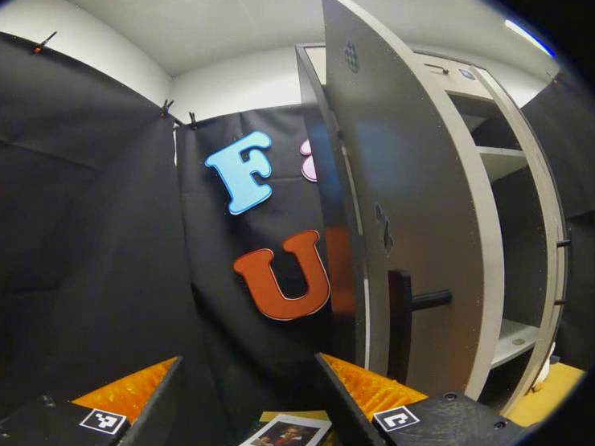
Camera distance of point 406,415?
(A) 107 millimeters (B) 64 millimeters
B
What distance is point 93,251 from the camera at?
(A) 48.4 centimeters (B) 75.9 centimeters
A
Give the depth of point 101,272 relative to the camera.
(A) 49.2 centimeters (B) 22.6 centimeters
A
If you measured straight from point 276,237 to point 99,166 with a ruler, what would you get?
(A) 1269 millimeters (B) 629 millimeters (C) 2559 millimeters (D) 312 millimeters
B
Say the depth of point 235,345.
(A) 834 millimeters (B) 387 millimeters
A
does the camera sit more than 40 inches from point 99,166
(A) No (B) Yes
A
